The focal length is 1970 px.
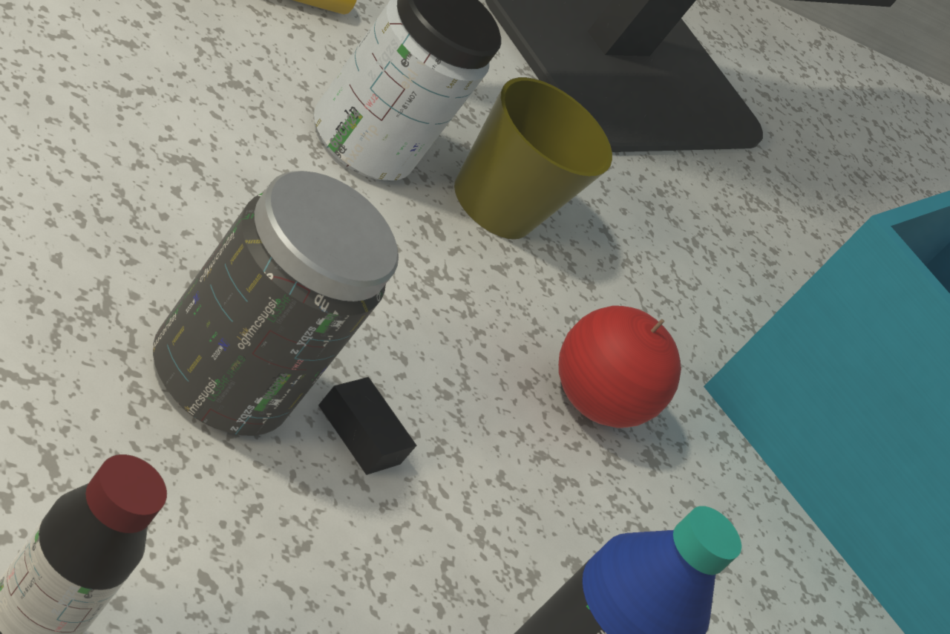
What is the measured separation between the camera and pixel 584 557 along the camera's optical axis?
110.9 cm

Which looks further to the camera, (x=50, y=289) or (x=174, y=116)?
(x=174, y=116)

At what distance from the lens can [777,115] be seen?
5.297 feet

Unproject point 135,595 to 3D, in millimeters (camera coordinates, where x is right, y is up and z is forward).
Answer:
(-157, -129, 912)

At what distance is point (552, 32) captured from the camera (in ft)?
4.83

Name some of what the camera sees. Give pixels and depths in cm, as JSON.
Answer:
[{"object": "bottle", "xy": [82, 551], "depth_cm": 80.1}, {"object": "cup", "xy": [519, 173], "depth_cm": 123.0}]

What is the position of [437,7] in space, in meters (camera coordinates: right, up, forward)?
(-0.022, 0.185, 1.180)

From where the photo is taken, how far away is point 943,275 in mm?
1379

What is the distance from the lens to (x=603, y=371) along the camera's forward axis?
3.787ft

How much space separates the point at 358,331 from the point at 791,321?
289mm

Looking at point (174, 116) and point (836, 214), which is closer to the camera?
point (174, 116)

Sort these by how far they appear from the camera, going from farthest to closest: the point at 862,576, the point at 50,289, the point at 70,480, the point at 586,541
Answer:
the point at 862,576 > the point at 586,541 > the point at 50,289 > the point at 70,480

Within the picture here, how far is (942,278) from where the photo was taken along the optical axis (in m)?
1.38

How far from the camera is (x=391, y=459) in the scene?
105.8cm

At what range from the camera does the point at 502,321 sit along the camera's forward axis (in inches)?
47.78

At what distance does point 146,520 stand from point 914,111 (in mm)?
1141

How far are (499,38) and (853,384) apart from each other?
30.5 cm

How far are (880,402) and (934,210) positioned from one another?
0.13m
